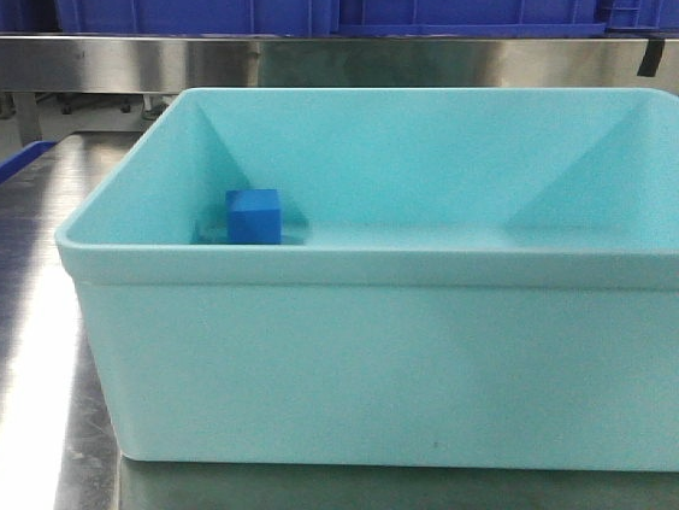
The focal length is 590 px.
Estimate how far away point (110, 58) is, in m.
0.635
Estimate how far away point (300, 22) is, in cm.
68.8
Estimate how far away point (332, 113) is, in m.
0.410
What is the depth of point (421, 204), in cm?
42.7
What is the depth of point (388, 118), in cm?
40.7
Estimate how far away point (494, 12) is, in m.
0.779
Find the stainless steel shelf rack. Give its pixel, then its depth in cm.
(40, 65), 64.6 cm
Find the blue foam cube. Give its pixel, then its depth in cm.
(254, 216), 37.8 cm
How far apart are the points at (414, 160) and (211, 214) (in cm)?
15.1
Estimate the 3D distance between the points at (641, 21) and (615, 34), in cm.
3.2
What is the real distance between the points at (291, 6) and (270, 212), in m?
0.390
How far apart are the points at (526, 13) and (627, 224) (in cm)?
46.1
